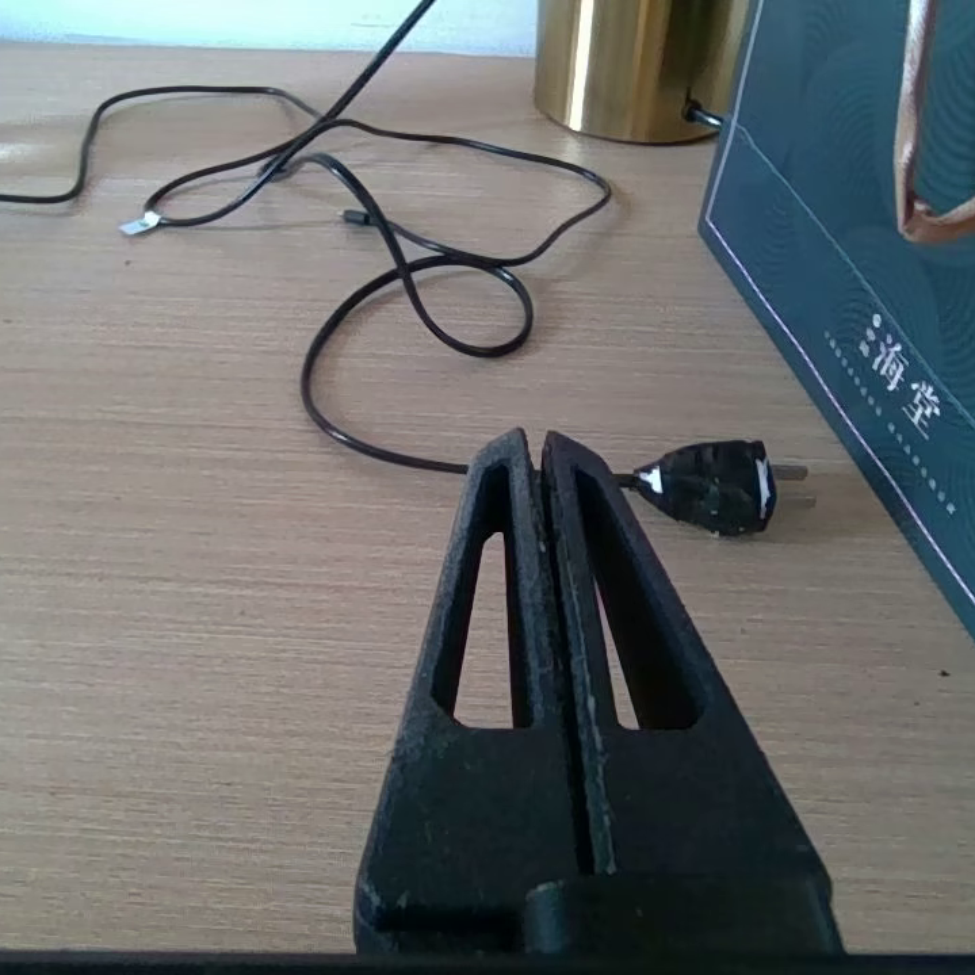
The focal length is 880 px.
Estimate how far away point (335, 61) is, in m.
0.555
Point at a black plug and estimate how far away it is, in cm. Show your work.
Position in the image: (723, 485)
Edge pixels: (692, 444), (700, 528)
Size in pixels = √((700 - 692)² + (528 - 444)²) = 84 px
Real size ≈ 2.8 cm
Depth = focal length × real size / size in pixels = 880 × 2.8 / 84 = 29.3 cm
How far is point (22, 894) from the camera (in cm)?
21.7
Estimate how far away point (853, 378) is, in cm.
31.8
